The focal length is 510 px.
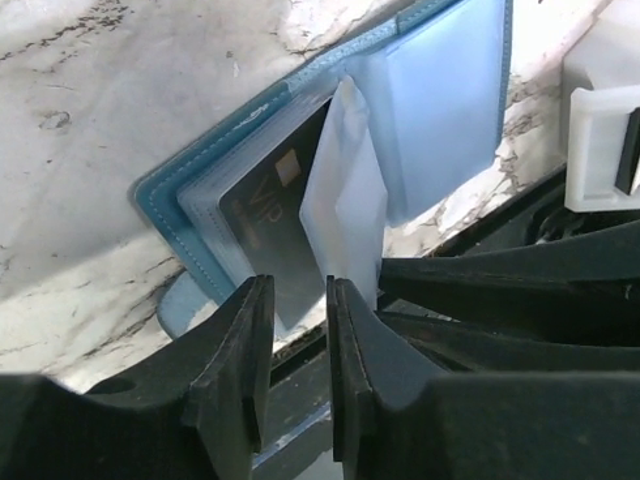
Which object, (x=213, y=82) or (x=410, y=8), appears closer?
(x=213, y=82)

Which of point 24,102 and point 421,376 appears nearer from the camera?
point 421,376

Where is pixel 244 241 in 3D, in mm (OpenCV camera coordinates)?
(-24, 1, 163)

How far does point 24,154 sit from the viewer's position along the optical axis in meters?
0.121

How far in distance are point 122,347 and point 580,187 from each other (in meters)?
0.282

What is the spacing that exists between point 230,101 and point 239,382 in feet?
0.285

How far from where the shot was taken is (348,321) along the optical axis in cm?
10.7

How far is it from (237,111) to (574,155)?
0.728 ft

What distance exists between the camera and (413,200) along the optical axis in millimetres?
226

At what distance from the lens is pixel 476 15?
17.9cm

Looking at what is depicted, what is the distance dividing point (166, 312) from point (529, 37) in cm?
20.8

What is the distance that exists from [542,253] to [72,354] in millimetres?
154

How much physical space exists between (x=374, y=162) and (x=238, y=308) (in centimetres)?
9.1

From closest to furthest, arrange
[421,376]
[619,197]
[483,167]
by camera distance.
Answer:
1. [421,376]
2. [483,167]
3. [619,197]

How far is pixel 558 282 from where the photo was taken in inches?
5.94

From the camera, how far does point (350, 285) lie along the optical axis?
0.135 meters

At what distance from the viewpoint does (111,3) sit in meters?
0.115

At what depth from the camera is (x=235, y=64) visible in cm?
14.5

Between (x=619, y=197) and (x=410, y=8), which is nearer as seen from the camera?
(x=410, y=8)

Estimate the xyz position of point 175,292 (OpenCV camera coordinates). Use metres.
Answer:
(-0.051, 0.019, 0.181)

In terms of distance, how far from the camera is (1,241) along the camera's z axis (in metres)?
0.130

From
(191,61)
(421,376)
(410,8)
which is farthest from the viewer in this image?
(410,8)

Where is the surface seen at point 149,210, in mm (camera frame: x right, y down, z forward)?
(-50, -9, 150)
